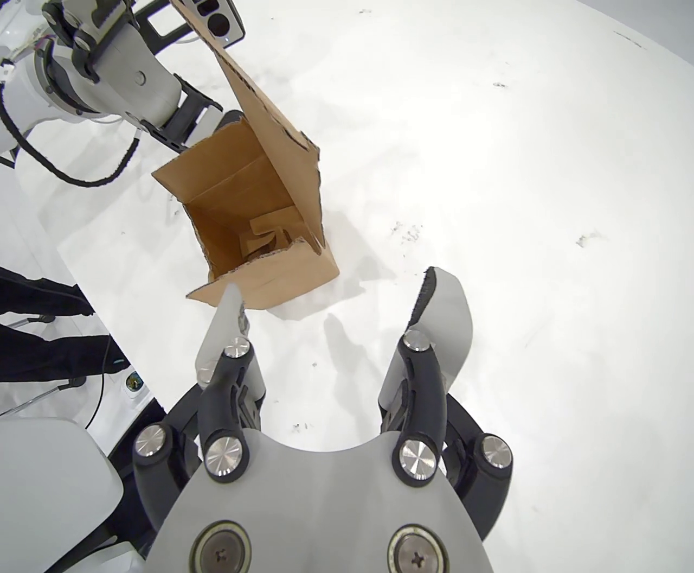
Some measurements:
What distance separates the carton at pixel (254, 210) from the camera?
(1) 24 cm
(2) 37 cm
1

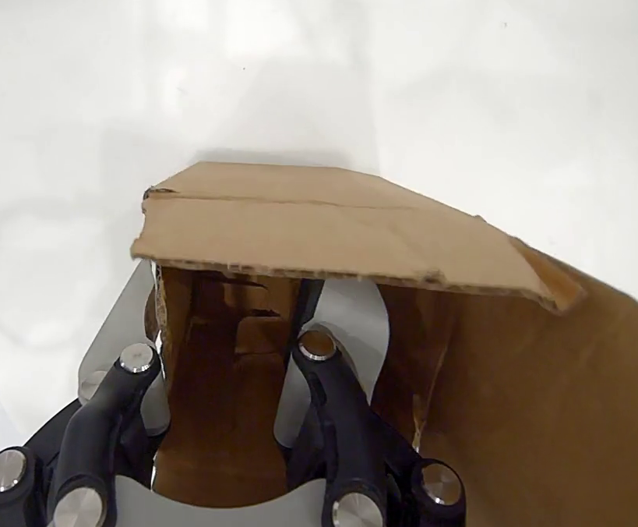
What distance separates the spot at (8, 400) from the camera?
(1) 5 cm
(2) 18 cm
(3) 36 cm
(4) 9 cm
2

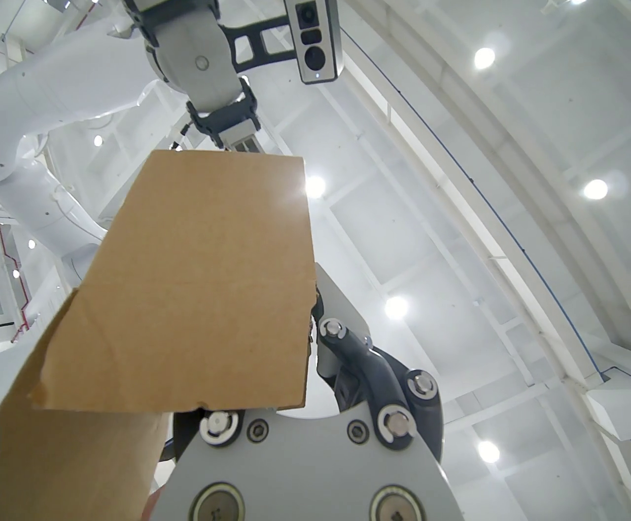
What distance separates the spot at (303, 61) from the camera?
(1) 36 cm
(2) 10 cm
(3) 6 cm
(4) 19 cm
4

